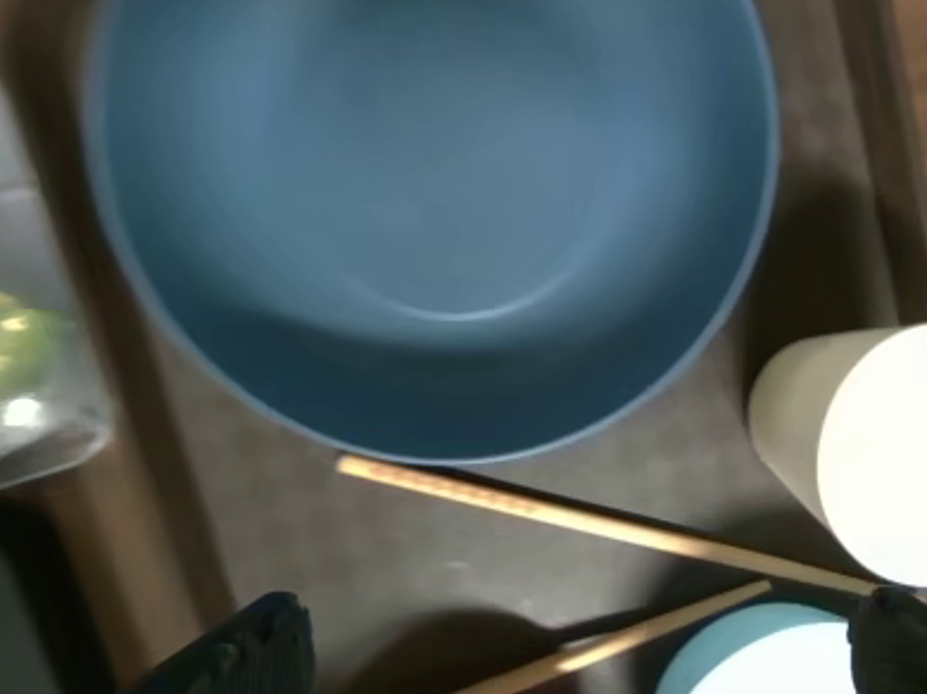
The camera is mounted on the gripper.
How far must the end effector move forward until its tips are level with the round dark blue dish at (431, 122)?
21.0 centimeters
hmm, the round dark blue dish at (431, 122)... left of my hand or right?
left
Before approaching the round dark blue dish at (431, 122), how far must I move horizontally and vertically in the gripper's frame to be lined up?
5.1 centimeters to the left; 2.7 centimeters up
